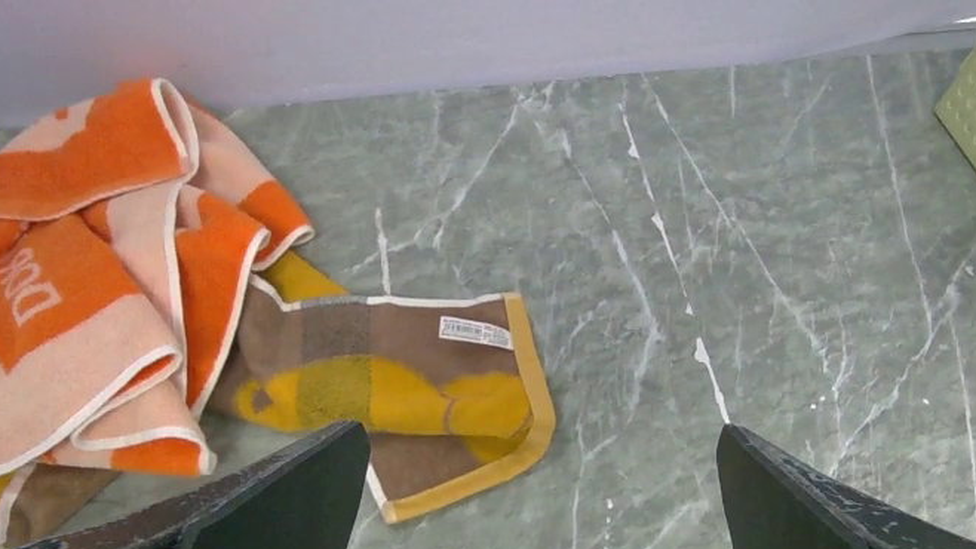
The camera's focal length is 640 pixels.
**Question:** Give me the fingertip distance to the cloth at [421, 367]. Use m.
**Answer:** 0.300 metres

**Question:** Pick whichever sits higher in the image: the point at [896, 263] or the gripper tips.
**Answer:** the point at [896, 263]

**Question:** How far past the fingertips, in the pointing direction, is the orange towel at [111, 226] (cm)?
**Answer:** 24.2 centimetres

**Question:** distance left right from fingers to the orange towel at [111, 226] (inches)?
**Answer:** left 11.4 inches

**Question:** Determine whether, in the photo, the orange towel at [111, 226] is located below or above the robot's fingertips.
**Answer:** above

